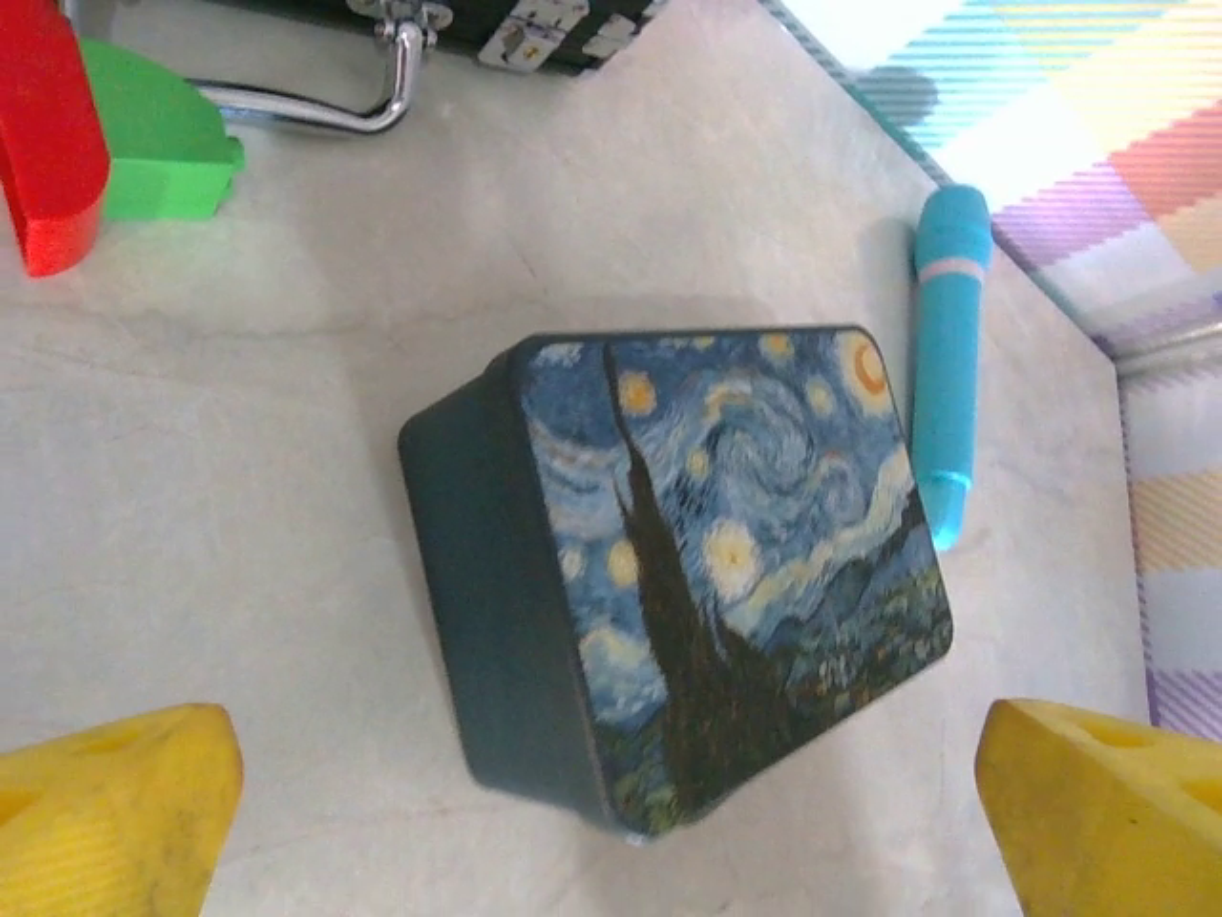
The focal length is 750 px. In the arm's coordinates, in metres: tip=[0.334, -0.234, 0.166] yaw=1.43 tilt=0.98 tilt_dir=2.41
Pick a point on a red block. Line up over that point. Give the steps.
Red block: pixel (46, 134)
Going straight down, the gripper lands at: (255, 722)
Offset right in the picture ≈ -0.072 m
Offset up in the picture ≈ 0.130 m
Picture right, in the arm's axes = (cos(yaw), sin(yaw)) = (cos(1.43), sin(1.43)) = (0.140, 0.990)
Picture up, in the arm's axes = (-sin(yaw), cos(yaw)) = (-0.990, 0.140)
Move = offset right × picture right + offset up × picture up = -0.072 × (0.140, 0.990) + 0.130 × (-0.990, 0.140) = (-0.139, -0.053) m
Goal = tip + move = (0.334, -0.234) + (-0.139, -0.053) = (0.195, -0.287) m
Length of the move = √((-0.139)² + (-0.053)²) = 0.149 m
Already lined up (within 0.02 m)? 0.149 ≥ 0.02, so no
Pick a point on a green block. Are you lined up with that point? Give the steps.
Green block: pixel (153, 153)
Going straight down, the gripper lands at: (255, 722)
Offset right in the picture ≈ -0.051 m
Offset up in the picture ≈ 0.136 m
Picture right, in the arm's axes = (cos(yaw), sin(yaw)) = (cos(1.43), sin(1.43)) = (0.140, 0.990)
Picture up, in the arm's axes = (-sin(yaw), cos(yaw)) = (-0.990, 0.140)
Move = offset right × picture right + offset up × picture up = -0.051 × (0.140, 0.990) + 0.136 × (-0.990, 0.140) = (-0.142, -0.031) m
Goal = tip + move = (0.334, -0.234) + (-0.142, -0.031) = (0.192, -0.265) m
Length of the move = √((-0.142)² + (-0.031)²) = 0.145 m
Lined up (within 0.02 m)? 0.145 ≥ 0.02, so no
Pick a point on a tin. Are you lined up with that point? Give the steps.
Tin: pixel (728, 574)
Going straight down, the gripper lands at: (255, 722)
Offset right in the picture ≈ 0.101 m
Offset up in the picture ≈ 0.040 m
Picture right, in the arm's axes = (cos(yaw), sin(yaw)) = (cos(1.43), sin(1.43)) = (0.140, 0.990)
Picture up, in the arm's axes = (-sin(yaw), cos(yaw)) = (-0.990, 0.140)
Move = offset right × picture right + offset up × picture up = 0.101 × (0.140, 0.990) + 0.040 × (-0.990, 0.140) = (-0.025, 0.106) m
Goal = tip + move = (0.334, -0.234) + (-0.025, 0.106) = (0.309, -0.128) m
Length of the move = √((-0.025)² + 0.106²) = 0.109 m
Lined up (within 0.02 m)? 0.109 ≥ 0.02, so no
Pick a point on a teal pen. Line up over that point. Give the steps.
Teal pen: pixel (946, 365)
Going straight down, the gripper lands at: (255, 722)
Offset right in the picture ≈ 0.340 m
Offset up in the picture ≈ 0.187 m
Picture right, in the arm's axes = (cos(yaw), sin(yaw)) = (cos(1.43), sin(1.43)) = (0.140, 0.990)
Picture up, in the arm's axes = (-sin(yaw), cos(yaw)) = (-0.990, 0.140)
Move = offset right × picture right + offset up × picture up = 0.340 × (0.140, 0.990) + 0.187 × (-0.990, 0.140) = (-0.138, 0.363) m
Goal = tip + move = (0.334, -0.234) + (-0.138, 0.363) = (0.196, 0.129) m
Length of the move = √((-0.138)² + 0.363²) = 0.388 m
Already lined up (within 0.02 m)? 0.388 ≥ 0.02, so no
